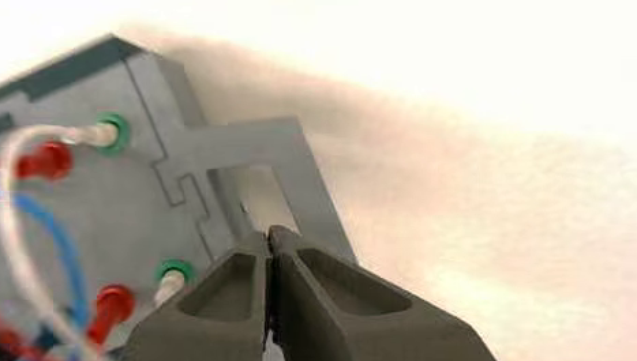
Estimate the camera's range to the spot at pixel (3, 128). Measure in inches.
It's about 7.5in away.

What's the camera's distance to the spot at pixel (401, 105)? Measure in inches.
About 11.1in from the camera.

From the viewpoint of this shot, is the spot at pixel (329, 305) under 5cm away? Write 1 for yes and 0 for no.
0

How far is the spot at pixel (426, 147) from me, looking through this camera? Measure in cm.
Close to 28.7cm.

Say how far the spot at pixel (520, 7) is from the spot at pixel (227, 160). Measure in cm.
Straight line: 16.8cm.

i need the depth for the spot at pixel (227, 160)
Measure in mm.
It's about 196mm away.

